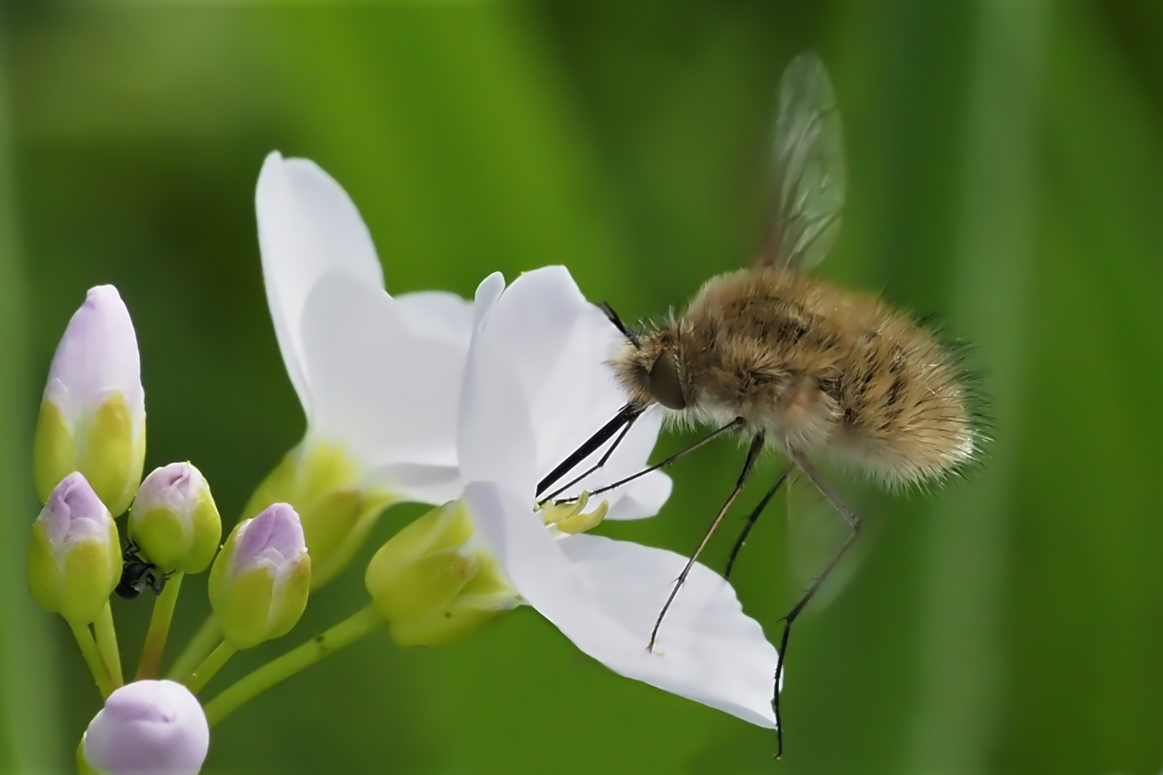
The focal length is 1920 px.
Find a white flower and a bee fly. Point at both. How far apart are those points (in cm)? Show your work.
White flower: at (591, 570), depth ≈ 5.1 cm
Bee fly: at (799, 357), depth ≈ 5.3 cm
Offset in the image plane ≈ 0.8 cm
Depth offset = 5.3 - 5.1 = 0.2 cm
Distance = √(offset in the image plane² + depth offset²) = √(0.8² + 0.2²) = 0.8 cm
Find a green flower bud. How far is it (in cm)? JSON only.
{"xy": [93, 405], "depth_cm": 5.0}
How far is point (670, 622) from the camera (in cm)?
5.1
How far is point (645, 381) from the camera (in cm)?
5.3
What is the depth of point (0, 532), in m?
0.07
